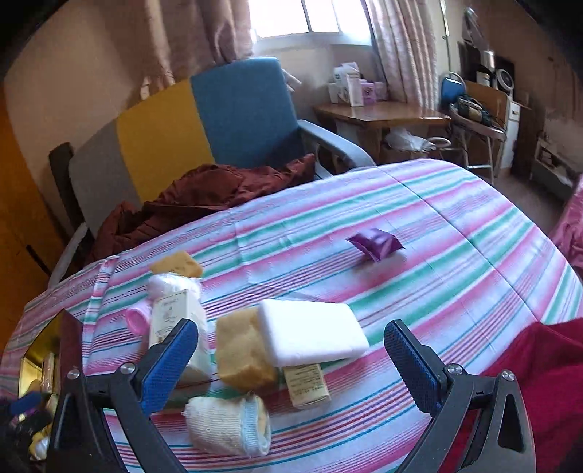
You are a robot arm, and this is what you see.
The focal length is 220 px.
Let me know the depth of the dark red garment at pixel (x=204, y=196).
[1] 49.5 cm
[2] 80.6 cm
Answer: [1] 49.5 cm
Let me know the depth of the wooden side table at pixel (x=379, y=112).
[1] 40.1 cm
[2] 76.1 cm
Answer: [2] 76.1 cm
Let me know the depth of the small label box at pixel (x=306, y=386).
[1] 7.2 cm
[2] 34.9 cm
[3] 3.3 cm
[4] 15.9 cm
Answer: [4] 15.9 cm
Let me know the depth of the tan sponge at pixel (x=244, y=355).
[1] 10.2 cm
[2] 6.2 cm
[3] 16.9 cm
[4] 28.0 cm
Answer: [3] 16.9 cm
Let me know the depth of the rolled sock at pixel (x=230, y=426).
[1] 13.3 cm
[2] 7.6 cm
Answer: [1] 13.3 cm
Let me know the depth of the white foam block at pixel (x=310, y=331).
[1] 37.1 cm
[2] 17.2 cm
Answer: [2] 17.2 cm
